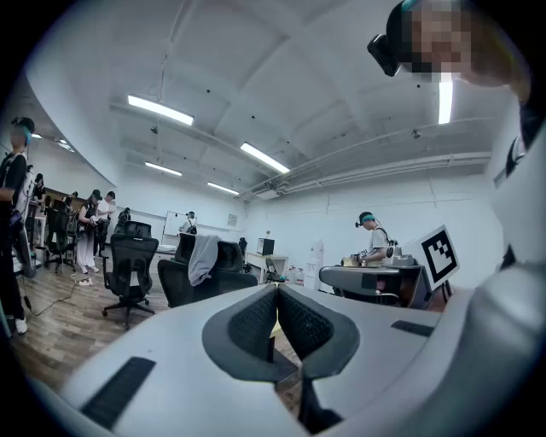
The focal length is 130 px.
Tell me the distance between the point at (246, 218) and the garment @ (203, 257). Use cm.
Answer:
About 603.7 cm
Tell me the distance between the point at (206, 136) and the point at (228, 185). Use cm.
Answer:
About 231.6 cm
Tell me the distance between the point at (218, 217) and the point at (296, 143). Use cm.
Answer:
About 440.3 cm
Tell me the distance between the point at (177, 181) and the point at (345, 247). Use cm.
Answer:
About 621.0 cm
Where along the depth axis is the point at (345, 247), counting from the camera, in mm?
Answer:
About 2831 mm
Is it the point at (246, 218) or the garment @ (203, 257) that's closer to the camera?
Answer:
The garment @ (203, 257)
